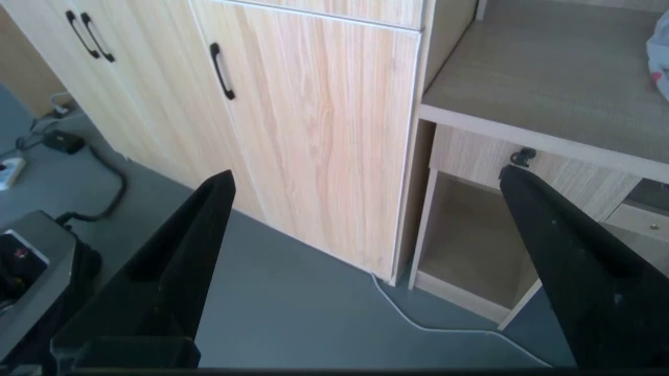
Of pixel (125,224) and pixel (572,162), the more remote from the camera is pixel (125,224).
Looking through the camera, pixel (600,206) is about 548mm away.
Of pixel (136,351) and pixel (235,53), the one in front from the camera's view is pixel (136,351).
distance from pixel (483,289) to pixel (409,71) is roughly 689mm
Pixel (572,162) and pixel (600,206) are 100mm apart.
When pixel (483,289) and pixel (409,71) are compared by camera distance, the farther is pixel (483,289).
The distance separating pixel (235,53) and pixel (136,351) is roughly 685mm.
